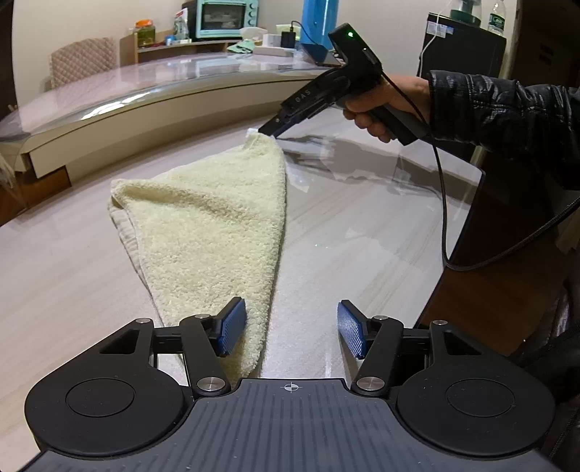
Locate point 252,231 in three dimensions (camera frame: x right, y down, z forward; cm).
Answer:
(-3.0, -0.6, 21.5)

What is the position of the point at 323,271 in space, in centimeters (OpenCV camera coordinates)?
(2.5, 2.5, 20.3)

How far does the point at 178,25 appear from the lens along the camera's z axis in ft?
3.732

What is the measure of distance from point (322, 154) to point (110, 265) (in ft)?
0.966

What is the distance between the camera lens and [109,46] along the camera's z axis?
0.961m

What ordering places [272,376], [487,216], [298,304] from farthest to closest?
[487,216] → [298,304] → [272,376]

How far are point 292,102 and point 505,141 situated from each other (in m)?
0.276

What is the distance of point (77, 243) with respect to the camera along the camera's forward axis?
19.4cm

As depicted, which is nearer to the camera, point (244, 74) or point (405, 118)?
point (405, 118)

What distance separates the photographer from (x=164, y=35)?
1.177 m

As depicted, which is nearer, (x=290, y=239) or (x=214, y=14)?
(x=290, y=239)

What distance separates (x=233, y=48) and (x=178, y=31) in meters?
0.723

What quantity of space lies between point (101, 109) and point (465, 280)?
1407 millimetres

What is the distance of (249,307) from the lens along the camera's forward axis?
0.163 metres

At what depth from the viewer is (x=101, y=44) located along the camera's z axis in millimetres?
917

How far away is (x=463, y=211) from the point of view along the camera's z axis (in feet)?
0.971

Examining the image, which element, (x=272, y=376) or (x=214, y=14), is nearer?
(x=272, y=376)

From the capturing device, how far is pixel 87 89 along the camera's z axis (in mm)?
357

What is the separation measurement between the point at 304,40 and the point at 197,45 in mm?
933

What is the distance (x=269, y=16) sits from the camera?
1.265 metres

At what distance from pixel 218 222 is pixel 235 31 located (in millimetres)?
1705

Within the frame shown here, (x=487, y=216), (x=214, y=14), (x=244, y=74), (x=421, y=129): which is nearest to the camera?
(x=421, y=129)

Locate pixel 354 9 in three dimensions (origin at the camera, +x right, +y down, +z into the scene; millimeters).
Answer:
(290, -1028, 867)
